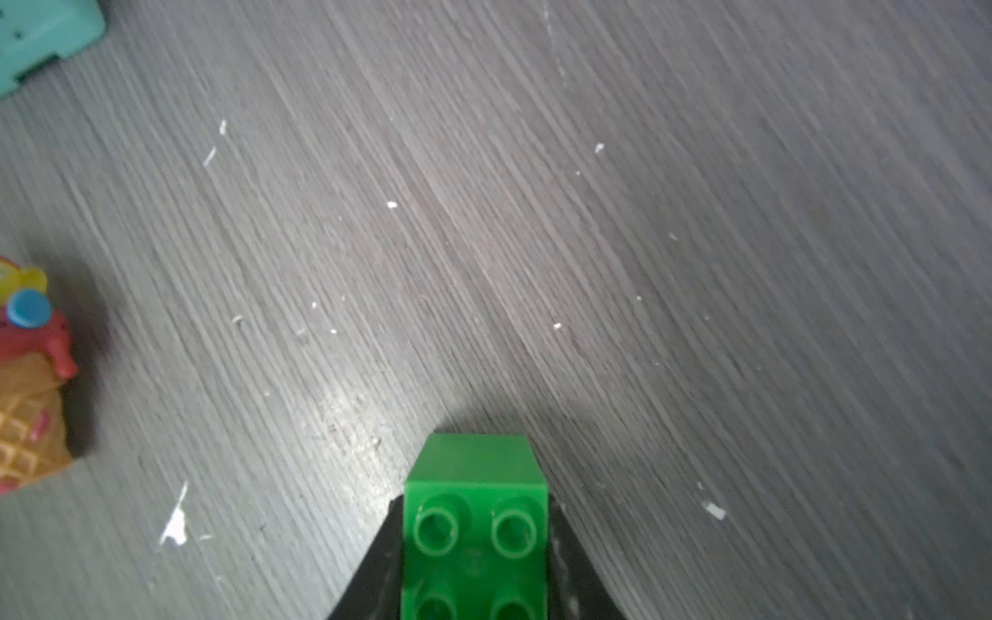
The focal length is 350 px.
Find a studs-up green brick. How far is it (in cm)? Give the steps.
Pixel: (477, 485)
Edges: (403, 526), (547, 528)
Size in the image = sqrt((547 - 403)**2 + (528 - 526)**2) = 144 px
Actual size ~ 3.2 cm
Depth = focal length * actual size / size in the image = 350 * 3.2 / 144 = 7.8 cm
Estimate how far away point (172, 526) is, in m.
0.117
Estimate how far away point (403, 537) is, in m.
0.076
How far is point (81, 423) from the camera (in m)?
0.121
